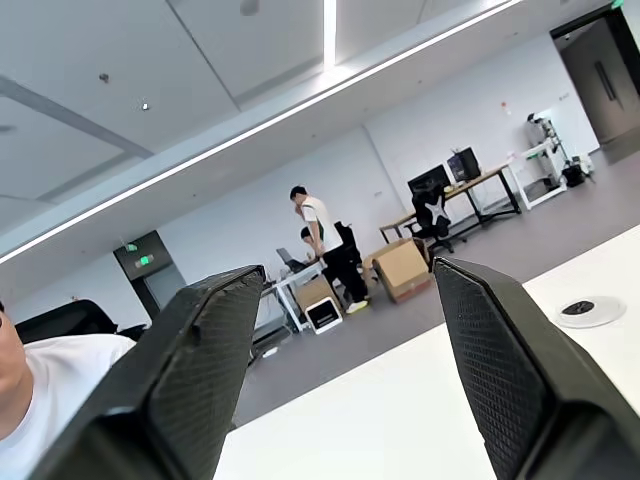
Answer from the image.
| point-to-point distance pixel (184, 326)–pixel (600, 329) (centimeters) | 41.0 |
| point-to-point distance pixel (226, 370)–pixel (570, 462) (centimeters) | 7.0 |
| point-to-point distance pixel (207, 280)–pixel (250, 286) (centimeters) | 1.5 |
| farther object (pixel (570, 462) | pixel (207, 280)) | pixel (207, 280) |
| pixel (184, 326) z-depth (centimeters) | 6.1 |
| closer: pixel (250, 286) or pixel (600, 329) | pixel (250, 286) |
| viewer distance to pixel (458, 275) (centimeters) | 8.1 |
